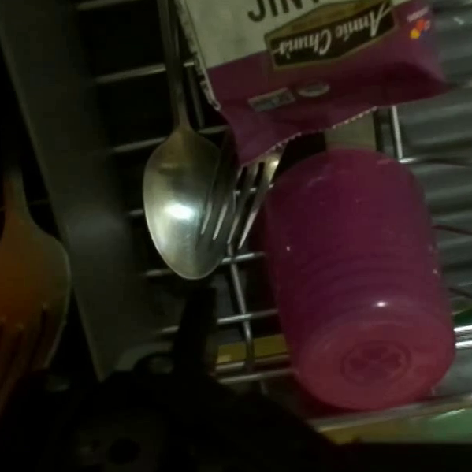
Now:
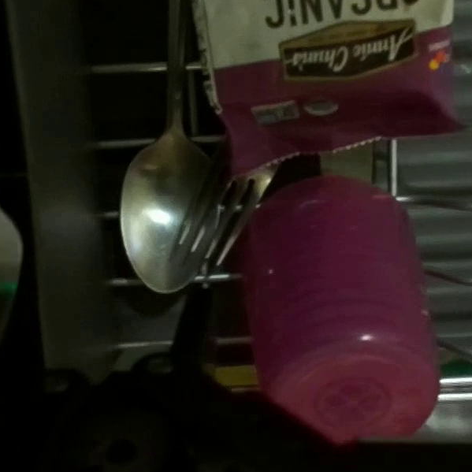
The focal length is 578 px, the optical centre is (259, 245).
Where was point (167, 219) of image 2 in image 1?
[187, 212]
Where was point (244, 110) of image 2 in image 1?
[241, 103]
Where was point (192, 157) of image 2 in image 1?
[202, 150]
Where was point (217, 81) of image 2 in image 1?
[211, 80]
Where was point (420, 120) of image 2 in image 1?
[410, 87]
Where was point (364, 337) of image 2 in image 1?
[379, 304]
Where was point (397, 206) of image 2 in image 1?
[403, 169]
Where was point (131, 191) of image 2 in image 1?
[150, 190]
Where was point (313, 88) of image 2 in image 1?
[302, 73]
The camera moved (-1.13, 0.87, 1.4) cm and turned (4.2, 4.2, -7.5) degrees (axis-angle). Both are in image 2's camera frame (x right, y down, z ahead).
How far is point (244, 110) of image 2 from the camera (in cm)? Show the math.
Match in image 1: (241, 103)
Lens distortion: small
Corrected for the turn = (241, 103) rotated by (-4.2, -4.2, 7.5) degrees = (215, 143)
Shift in y = 143 - 110 = 33 px
Pixels from centre = 143 - 245 = -102 px
Depth = (focal length * move down - pixels from centre * move ahead) / shift = (578 * 0.87 - (-102) * 1.4) / 33 = (502.86 - (-142.8)) / 33 = 645.66 / 33 = 19.6 cm
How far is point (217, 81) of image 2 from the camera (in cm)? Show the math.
Match in image 1: (211, 80)
Lens distortion: small
Corrected for the turn = (211, 80) rotated by (-4.2, -4.2, 7.5) degrees = (188, 116)
Shift in y = 116 - 81 = 35 px
Pixels from centre = 116 - 245 = -129 px
Depth = (focal length * move down - pixels from centre * move ahead) / shift = (578 * 0.87 - (-129) * 1.4) / 35 = (502.86 - (-180.6)) / 35 = 683.46 / 35 = 19.5 cm
